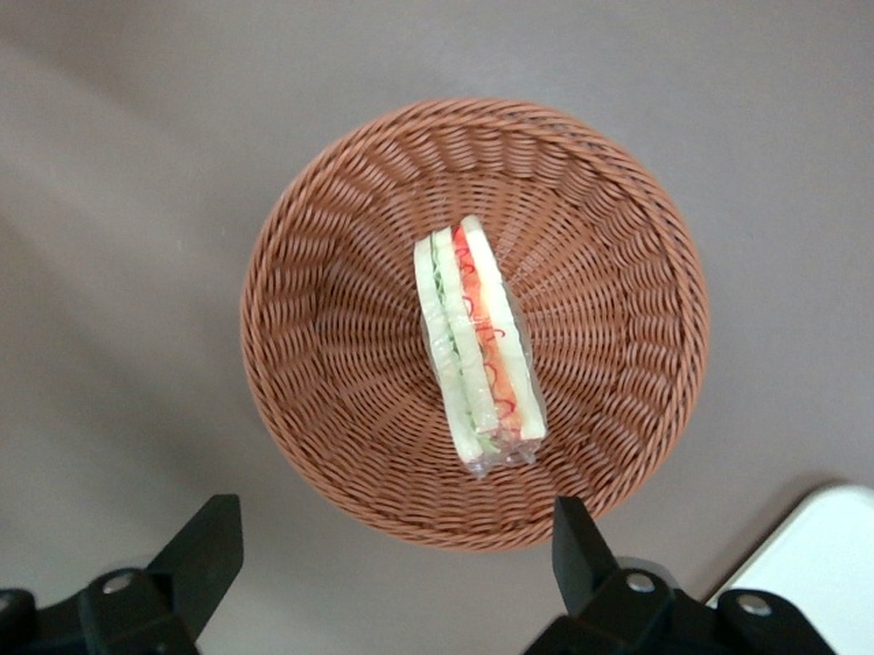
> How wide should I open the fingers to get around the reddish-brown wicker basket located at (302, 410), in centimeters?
28.8 cm wide.
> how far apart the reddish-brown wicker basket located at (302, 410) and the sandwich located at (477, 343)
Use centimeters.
Estimated: 15.1 cm.
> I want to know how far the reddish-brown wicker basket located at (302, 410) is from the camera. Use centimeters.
37.0 cm or so.
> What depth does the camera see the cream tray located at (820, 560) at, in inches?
15.9 in, roughly.
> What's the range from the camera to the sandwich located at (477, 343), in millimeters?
Depth: 288 mm.
